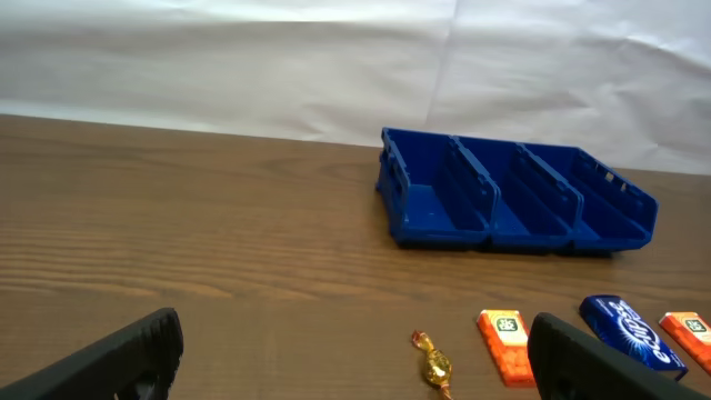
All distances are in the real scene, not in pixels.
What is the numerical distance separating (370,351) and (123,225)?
280 mm

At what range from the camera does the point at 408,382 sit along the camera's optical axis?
0.867ft

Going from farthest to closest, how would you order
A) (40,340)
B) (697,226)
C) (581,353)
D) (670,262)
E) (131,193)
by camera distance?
(697,226)
(670,262)
(131,193)
(40,340)
(581,353)

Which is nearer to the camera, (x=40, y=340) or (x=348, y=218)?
(x=40, y=340)

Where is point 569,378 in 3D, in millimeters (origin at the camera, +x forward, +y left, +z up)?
(74, -46, -37)

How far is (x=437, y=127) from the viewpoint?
61.0 cm

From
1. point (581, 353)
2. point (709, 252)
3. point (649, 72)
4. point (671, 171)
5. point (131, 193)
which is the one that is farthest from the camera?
point (671, 171)

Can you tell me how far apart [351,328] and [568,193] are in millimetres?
285

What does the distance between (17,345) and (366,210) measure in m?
0.34

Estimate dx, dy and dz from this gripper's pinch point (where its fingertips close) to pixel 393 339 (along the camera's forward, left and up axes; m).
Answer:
(0.198, -0.038, -0.078)

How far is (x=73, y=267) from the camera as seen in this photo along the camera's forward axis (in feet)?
1.03

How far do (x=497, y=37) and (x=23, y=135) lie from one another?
27.34 inches

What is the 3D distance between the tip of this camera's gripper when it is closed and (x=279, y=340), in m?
0.20

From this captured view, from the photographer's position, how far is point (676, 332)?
334mm

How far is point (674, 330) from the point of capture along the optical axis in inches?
13.20

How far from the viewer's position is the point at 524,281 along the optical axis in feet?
1.24

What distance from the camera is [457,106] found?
59.3 cm

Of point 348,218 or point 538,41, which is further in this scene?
point 538,41

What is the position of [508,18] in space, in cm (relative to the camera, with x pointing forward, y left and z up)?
(52.8, -23.7, 27.0)

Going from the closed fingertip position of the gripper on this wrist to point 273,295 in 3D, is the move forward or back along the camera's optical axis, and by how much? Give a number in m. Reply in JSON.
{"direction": "forward", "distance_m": 0.221}

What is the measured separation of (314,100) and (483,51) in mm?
271

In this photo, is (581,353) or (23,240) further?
(23,240)

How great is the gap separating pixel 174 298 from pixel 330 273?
13.8 cm

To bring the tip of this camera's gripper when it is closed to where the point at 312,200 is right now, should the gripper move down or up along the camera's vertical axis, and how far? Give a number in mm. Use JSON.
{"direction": "up", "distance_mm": 36}

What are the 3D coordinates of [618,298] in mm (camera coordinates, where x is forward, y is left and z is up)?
(337, -256, -92)

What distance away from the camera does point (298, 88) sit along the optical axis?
1.820ft

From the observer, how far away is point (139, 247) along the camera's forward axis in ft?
1.13
